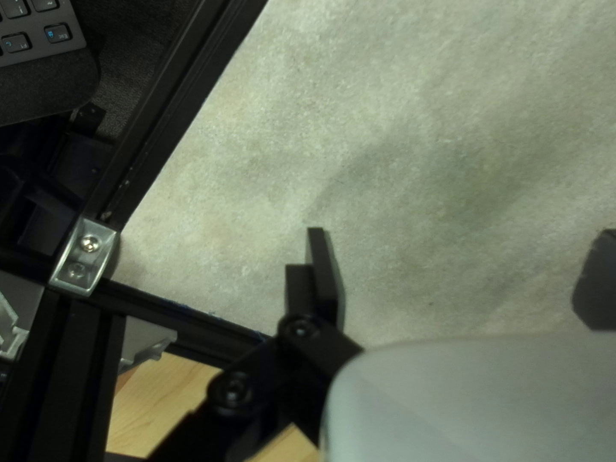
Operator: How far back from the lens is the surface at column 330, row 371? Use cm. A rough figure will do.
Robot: 9
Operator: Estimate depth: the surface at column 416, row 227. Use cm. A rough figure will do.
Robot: 25
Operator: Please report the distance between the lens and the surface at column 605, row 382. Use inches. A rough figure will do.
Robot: 3
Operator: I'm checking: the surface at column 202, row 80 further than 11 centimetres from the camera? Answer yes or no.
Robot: Yes.
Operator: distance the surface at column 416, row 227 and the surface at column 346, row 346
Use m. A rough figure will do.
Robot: 0.16
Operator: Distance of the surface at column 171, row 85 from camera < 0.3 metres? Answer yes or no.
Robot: Yes.
